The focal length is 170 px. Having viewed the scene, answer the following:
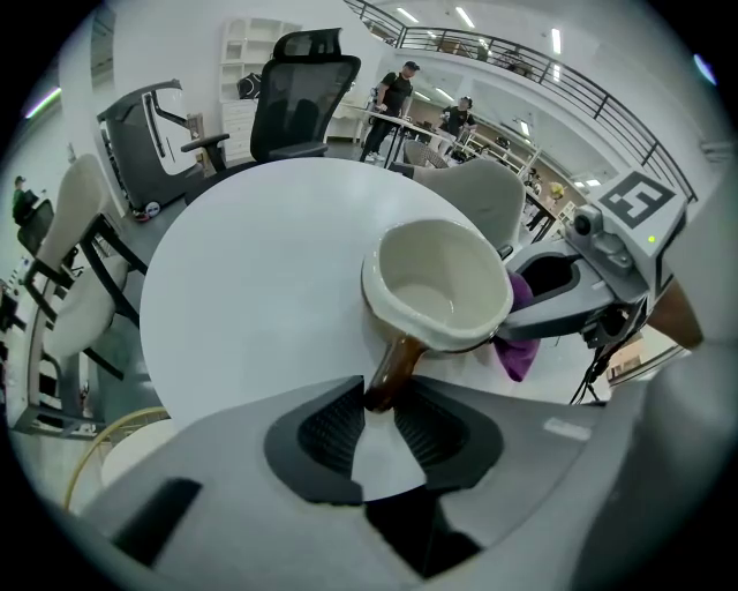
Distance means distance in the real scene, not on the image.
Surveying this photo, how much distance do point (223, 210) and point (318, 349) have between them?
0.721 feet

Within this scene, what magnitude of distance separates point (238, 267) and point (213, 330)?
0.067m

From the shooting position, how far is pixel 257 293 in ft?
0.461

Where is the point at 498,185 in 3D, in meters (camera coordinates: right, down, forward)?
(0.461, -0.397, 0.496)

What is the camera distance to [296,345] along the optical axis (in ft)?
0.422

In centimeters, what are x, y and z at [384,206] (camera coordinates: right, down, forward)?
(1.8, -14.5, 27.0)

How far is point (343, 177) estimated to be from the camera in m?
0.287

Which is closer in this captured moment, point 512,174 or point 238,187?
point 238,187

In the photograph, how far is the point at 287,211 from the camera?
0.669ft

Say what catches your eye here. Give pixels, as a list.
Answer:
- ceramic mug [439,282]

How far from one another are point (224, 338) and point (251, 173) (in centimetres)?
28.2

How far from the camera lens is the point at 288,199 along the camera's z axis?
0.217 metres

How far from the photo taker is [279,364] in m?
0.117

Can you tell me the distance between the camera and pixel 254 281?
0.477 feet

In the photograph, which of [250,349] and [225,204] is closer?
[250,349]

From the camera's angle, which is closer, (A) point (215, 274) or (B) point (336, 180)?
(A) point (215, 274)

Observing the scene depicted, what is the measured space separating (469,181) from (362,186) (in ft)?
1.703

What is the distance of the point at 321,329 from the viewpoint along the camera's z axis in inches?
5.59
